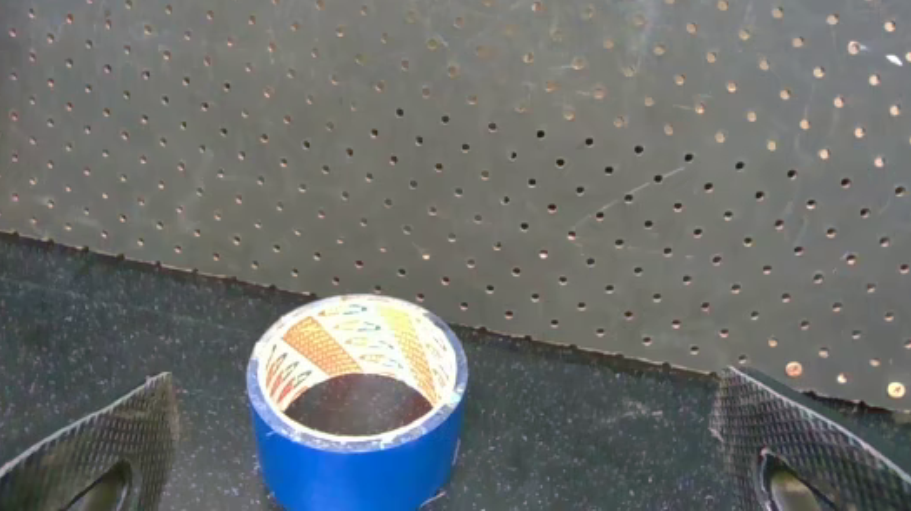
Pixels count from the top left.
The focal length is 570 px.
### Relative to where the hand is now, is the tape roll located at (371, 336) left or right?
left

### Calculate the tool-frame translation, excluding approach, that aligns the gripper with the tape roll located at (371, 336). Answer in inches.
1.6 to the left, then 4.6 down

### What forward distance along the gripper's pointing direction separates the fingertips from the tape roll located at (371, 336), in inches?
5.6

